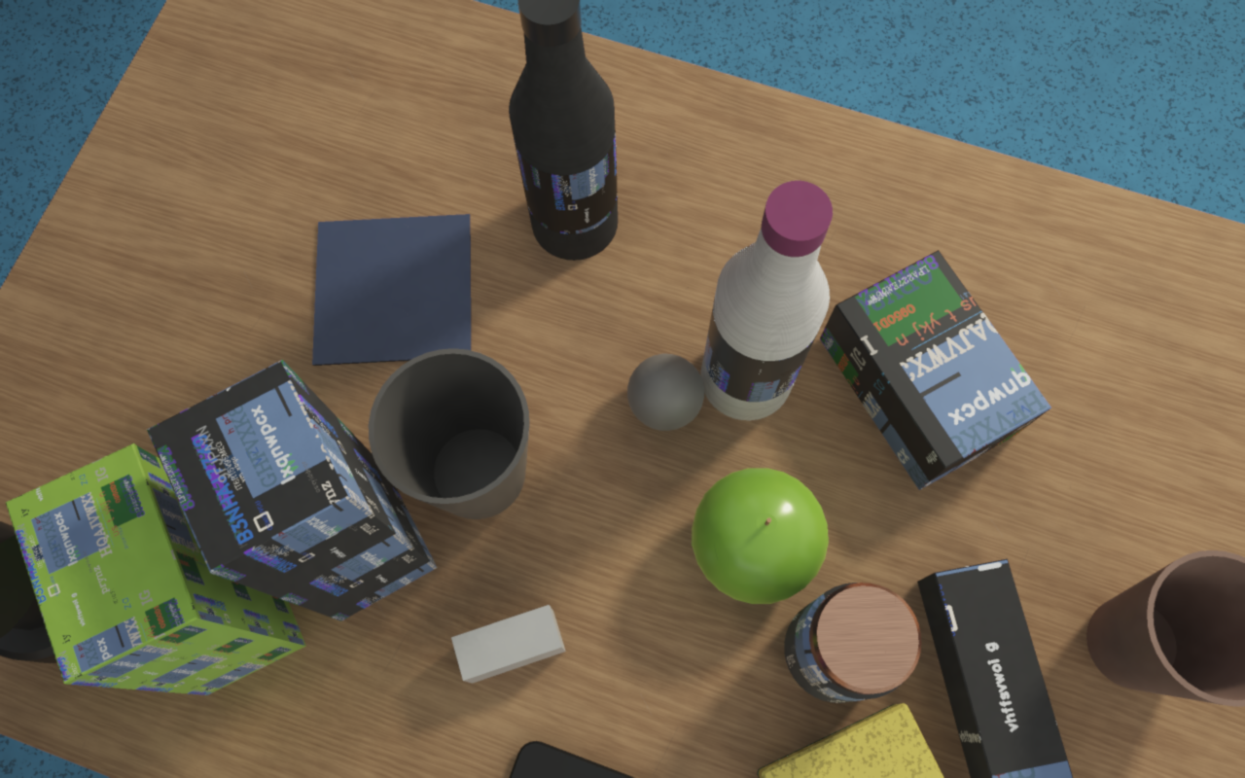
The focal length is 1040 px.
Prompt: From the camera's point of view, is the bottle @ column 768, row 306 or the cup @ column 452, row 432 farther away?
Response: cup

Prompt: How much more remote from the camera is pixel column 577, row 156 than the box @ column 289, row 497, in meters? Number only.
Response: 0.135

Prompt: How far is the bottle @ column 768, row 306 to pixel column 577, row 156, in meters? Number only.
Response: 0.148

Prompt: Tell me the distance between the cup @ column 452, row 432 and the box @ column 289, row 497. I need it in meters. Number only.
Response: 0.218

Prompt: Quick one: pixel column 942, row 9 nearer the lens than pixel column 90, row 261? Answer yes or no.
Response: no

